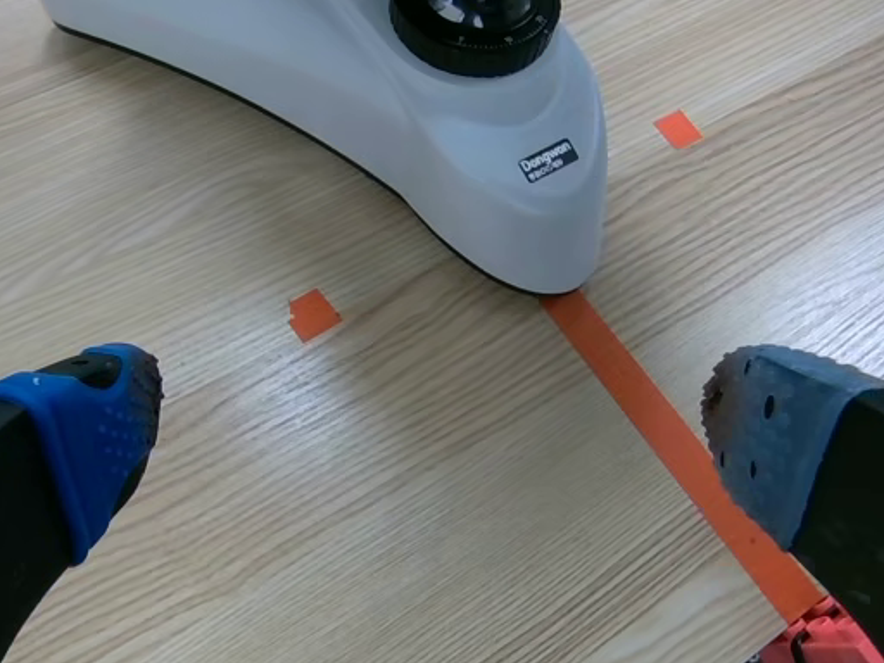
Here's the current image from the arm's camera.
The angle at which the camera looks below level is 62 degrees.
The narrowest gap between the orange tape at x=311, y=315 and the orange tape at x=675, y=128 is 194 mm.
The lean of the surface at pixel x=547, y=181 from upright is 69 degrees.
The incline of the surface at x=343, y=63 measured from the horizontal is 49 degrees.
